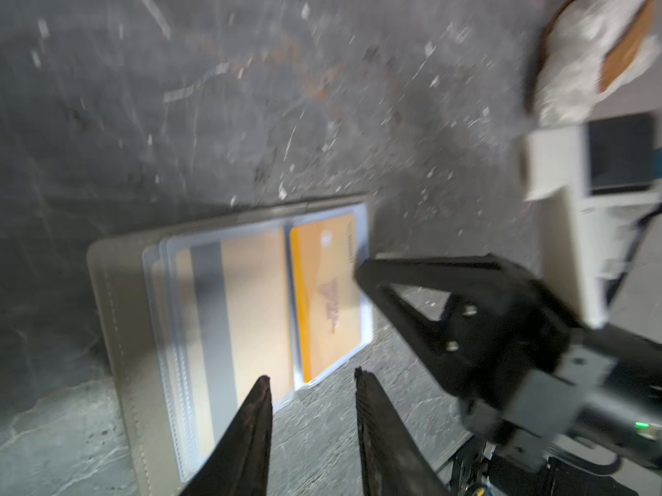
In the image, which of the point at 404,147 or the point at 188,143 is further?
the point at 404,147

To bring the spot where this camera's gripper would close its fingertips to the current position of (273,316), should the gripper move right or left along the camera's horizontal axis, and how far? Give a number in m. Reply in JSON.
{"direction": "left", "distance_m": 0.027}

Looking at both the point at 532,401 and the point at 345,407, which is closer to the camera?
the point at 532,401

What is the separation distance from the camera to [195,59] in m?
0.12

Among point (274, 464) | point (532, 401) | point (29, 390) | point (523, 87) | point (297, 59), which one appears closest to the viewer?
point (29, 390)

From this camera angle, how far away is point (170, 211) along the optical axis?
0.12 metres

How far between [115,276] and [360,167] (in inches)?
5.89

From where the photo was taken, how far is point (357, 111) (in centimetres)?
18.3

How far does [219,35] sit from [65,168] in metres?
0.08

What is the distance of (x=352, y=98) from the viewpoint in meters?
0.18

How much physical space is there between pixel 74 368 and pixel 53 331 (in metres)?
0.02

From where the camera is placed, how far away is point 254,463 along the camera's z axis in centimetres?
7.4

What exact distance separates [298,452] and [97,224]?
0.551 feet

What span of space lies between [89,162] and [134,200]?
18 mm

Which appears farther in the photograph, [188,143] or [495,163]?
[495,163]

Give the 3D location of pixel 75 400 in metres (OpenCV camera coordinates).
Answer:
(-0.097, 0.054, 0.102)

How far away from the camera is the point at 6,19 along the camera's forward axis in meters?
0.08

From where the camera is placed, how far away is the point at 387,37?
7.66 inches

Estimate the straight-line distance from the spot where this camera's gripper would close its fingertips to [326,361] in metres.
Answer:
0.09

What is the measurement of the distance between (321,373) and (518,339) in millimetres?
113

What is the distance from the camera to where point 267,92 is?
0.14 metres

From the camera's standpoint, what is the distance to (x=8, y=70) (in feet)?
0.26

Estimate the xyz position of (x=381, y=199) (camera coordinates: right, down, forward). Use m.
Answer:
(0.037, -0.035, 0.210)

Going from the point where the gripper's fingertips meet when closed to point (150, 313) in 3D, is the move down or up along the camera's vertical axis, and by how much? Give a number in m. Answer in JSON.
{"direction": "up", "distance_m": 0.021}

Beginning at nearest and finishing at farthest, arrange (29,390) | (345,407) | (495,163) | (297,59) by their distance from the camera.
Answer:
1. (29,390)
2. (297,59)
3. (345,407)
4. (495,163)

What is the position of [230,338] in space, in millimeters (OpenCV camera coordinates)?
(-51, 43, 139)

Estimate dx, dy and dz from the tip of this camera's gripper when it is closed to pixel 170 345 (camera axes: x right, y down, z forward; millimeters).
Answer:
(-66, -6, 25)
